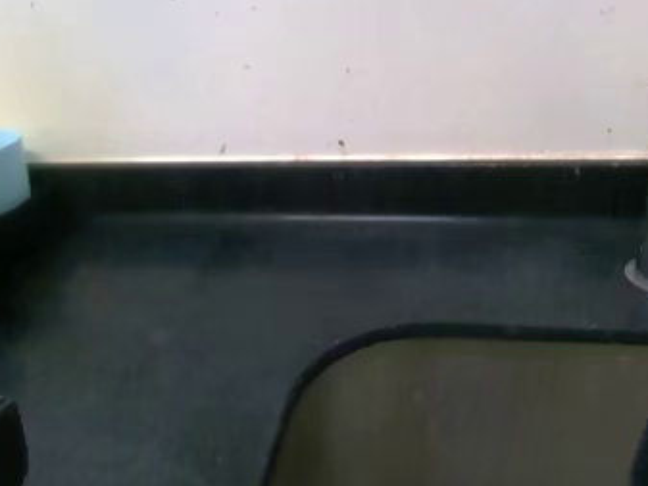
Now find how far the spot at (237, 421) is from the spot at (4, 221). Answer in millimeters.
The spot at (237, 421) lies at a distance from the spot at (4, 221) of about 262 millimeters.
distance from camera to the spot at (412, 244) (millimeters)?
From where the picture was taken, the spot at (412, 244) is about 457 millimeters away.
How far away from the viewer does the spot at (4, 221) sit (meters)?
The spot at (4, 221) sits 0.468 meters from the camera.
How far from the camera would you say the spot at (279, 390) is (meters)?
In camera coordinates, the spot at (279, 390) has a depth of 0.341 meters.
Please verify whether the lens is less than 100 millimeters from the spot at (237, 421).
no
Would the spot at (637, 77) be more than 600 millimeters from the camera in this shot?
no
